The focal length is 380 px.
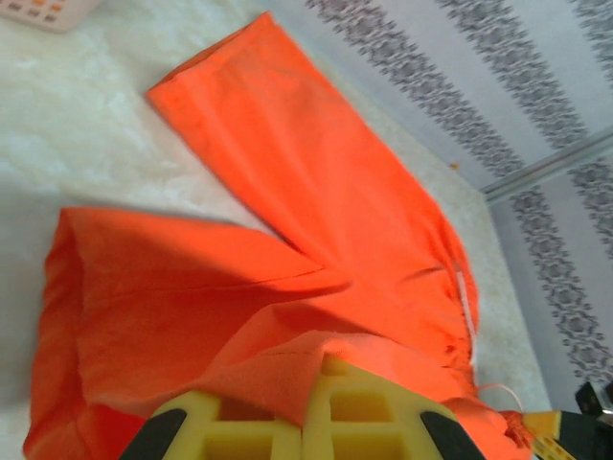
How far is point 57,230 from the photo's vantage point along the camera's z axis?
0.766ft

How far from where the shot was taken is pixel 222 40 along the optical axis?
17.07 inches

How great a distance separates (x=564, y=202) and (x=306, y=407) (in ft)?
3.222

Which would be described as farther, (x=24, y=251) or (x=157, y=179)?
(x=157, y=179)

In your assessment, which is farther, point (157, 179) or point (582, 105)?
point (582, 105)

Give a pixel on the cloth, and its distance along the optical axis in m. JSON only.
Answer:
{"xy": [287, 287], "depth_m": 0.321}

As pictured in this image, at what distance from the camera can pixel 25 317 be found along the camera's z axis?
0.684ft

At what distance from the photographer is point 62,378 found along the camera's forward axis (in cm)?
19.9

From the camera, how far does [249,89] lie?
404mm

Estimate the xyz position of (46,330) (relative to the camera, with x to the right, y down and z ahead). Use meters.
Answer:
(-0.142, 0.054, 0.209)

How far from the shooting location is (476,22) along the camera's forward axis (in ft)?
1.946

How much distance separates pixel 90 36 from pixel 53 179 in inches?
5.77

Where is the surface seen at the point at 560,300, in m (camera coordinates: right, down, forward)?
(0.548, 0.141, 0.784)

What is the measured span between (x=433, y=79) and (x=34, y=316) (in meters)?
0.694

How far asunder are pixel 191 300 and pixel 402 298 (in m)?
0.263

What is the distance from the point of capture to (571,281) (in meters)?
0.780

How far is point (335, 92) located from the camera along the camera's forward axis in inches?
21.57

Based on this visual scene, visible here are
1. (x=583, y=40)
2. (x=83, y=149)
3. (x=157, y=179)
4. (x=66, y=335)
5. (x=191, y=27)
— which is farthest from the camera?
(x=583, y=40)
